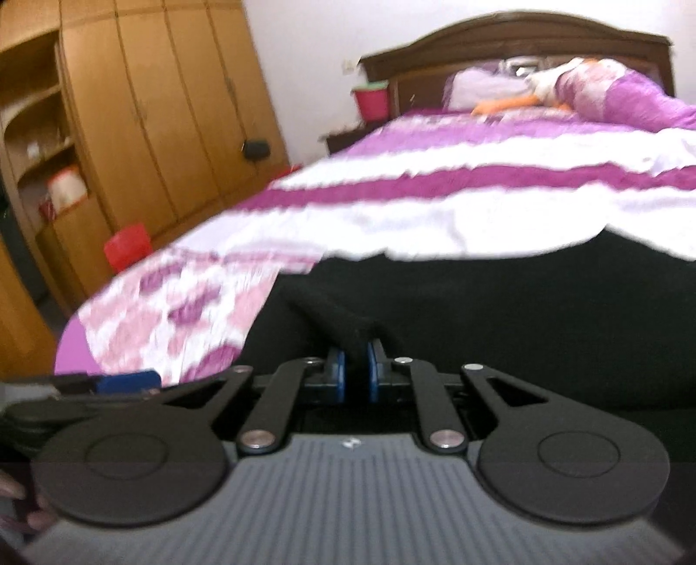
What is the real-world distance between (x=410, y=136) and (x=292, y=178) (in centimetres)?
52.8

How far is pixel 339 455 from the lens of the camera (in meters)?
0.052

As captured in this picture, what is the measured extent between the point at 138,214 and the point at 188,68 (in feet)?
3.580

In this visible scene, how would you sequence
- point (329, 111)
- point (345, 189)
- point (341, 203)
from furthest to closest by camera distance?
point (329, 111) → point (345, 189) → point (341, 203)

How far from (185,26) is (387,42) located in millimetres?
1491

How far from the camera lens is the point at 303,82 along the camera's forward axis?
89.24 inches

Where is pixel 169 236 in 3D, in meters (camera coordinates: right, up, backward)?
(-1.169, 0.205, -1.833)

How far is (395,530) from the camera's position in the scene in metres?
0.035

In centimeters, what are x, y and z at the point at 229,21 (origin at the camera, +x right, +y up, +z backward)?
(-101.4, 204.2, -193.8)

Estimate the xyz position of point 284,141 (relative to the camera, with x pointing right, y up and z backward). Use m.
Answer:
(-0.598, 1.126, -2.660)

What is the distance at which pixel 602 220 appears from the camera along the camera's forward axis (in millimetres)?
290

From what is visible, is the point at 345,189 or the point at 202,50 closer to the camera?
the point at 345,189

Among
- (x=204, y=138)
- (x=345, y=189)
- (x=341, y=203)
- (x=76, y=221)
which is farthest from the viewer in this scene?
(x=204, y=138)

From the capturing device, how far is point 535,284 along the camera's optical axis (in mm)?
254

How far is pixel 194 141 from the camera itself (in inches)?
74.99

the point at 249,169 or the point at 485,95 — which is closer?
the point at 485,95

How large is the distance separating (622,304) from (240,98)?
2.660 meters

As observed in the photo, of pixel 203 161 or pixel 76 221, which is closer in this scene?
pixel 76 221

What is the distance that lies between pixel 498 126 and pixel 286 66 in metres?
2.008

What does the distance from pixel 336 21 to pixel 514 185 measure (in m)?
2.207

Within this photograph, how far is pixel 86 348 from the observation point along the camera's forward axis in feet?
1.300

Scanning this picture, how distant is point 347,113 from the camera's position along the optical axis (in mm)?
2258

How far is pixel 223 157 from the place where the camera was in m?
2.132
